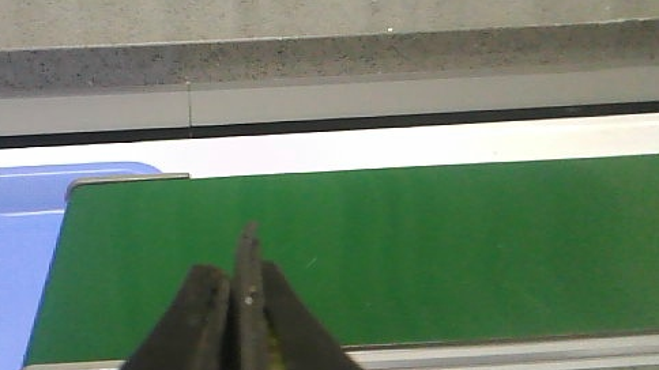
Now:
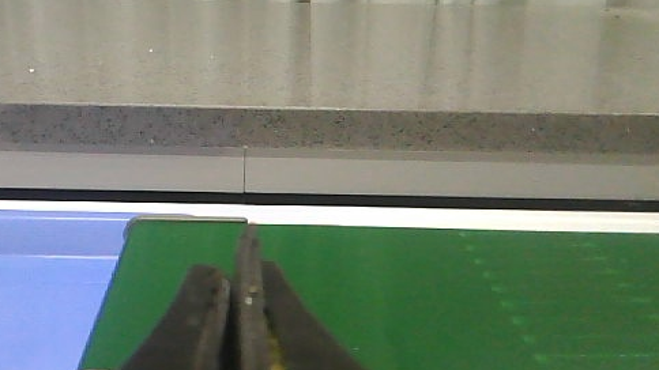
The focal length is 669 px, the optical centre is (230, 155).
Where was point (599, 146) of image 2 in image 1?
[540, 58]
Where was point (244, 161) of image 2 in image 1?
[188, 95]
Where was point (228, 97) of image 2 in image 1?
[165, 30]
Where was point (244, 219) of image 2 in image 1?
[186, 174]
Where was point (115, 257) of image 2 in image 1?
[61, 211]
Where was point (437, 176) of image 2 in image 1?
[382, 97]
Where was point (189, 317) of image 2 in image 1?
on the gripper
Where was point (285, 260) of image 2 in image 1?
[227, 218]
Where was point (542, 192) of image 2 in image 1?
[484, 106]
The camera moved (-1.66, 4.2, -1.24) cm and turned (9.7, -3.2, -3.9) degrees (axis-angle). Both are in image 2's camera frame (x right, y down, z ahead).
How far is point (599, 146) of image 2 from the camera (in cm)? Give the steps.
In image 1: (540, 58)
Lens distortion: small
Corrected for the turn = (540, 58) rotated by (-9.7, 3.2, 3.9) degrees = (586, 194)
Parallax in y = 194 - 146 = 48 px
Pixels from centre = 194 - 155 = 39 px
Depth = (focal length * move down - pixels from centre * move ahead) / parallax = (669 * 4.2 - 39 * (-1.24)) / 48 = (2809.8 - (-48.36)) / 48 = 2858.16 / 48 = 59.5 cm
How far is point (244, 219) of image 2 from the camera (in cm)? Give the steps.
In image 1: (186, 174)
Lens distortion: small
Corrected for the turn = (186, 174) rotated by (-9.7, 3.2, 3.9) degrees = (218, 287)
Parallax in y = 287 - 219 = 68 px
Pixels from centre = 287 - 155 = 132 px
Depth = (focal length * move down - pixels from centre * move ahead) / parallax = (669 * 4.2 - 132 * (-1.24)) / 68 = (2809.8 - (-163.68)) / 68 = 2973.48 / 68 = 43.7 cm
